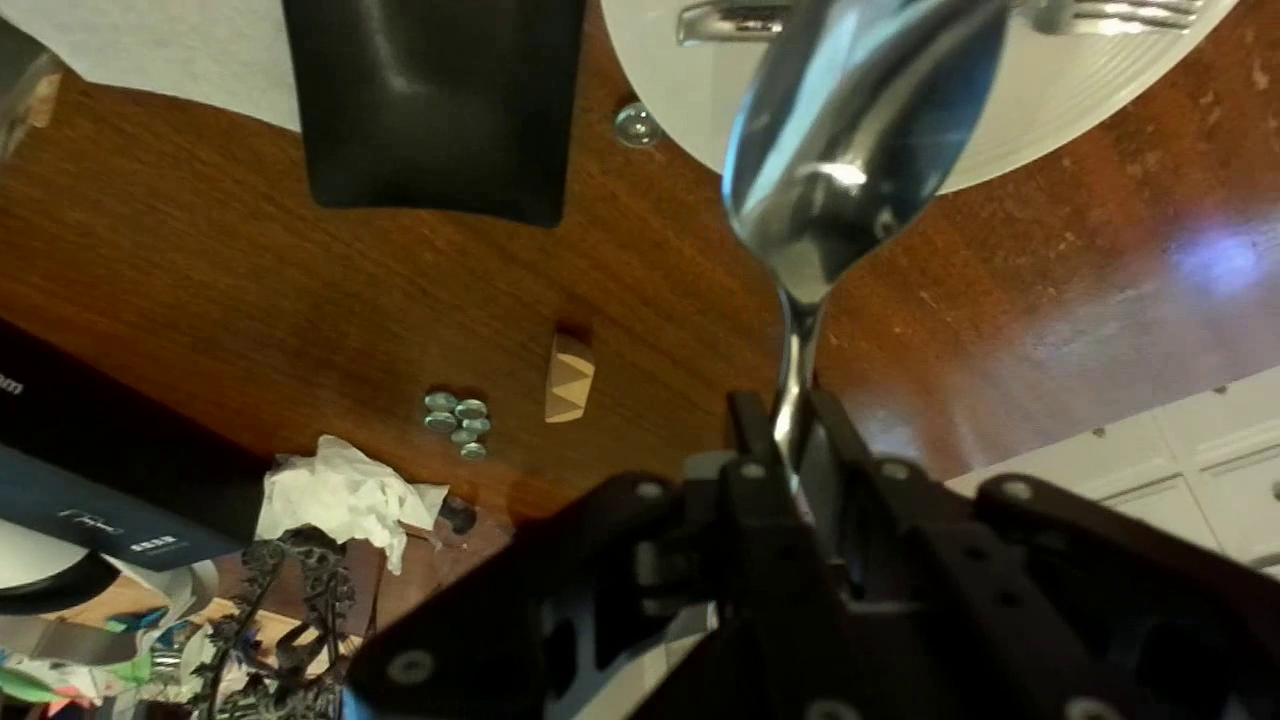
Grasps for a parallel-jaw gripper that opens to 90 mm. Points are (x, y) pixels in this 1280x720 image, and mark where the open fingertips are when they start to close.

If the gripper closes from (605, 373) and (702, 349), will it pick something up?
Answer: No

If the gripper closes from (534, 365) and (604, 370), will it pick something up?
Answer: Yes

